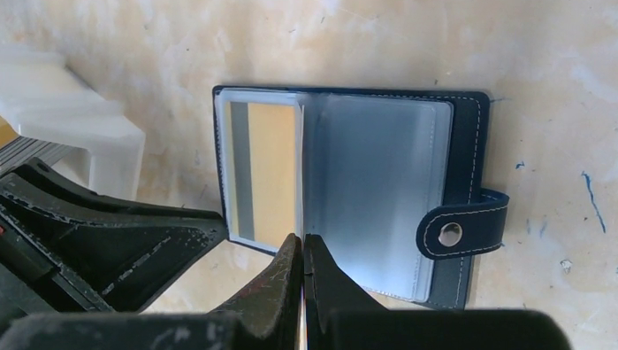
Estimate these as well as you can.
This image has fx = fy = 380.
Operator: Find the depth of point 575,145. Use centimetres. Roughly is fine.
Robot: 14 cm
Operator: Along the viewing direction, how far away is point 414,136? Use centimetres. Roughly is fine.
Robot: 17 cm
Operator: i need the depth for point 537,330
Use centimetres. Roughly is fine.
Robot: 3 cm
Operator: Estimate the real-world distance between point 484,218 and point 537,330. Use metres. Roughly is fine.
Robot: 0.12 m
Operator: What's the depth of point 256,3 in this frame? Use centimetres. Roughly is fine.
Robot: 21 cm
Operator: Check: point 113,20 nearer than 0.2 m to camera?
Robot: No
